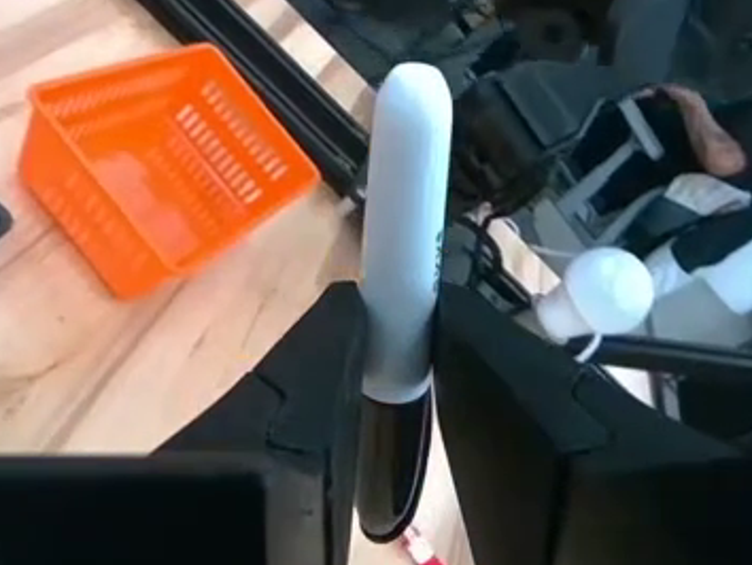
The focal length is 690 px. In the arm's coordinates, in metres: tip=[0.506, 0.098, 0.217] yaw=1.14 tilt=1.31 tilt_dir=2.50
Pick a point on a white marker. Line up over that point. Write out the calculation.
White marker: pixel (411, 130)
Going straight down, the gripper lands: below the image
Error right in the image ≈ -0.022 m
Error up in the image ≈ 0.001 m
Image right, in the arm's axes = (cos(yaw), sin(yaw)) = (cos(1.14), sin(1.14)) = (0.418, 0.909)
Image up, in the arm's axes = (-sin(yaw), cos(yaw)) = (-0.909, 0.418)
Move = error right * image right + error up * image up = -0.022 * (0.418, 0.909) + 0.001 * (-0.909, 0.418) = (-0.010, -0.020) m
New position = tip + move = (0.506, 0.098) + (-0.010, -0.020) = (0.496, 0.078) m
Distance to move = sqrt((-0.010)^2 + (-0.020)^2) = 0.022 m
Lined up before moving (within 0.02 m)? 0.022 >= 0.02, so no
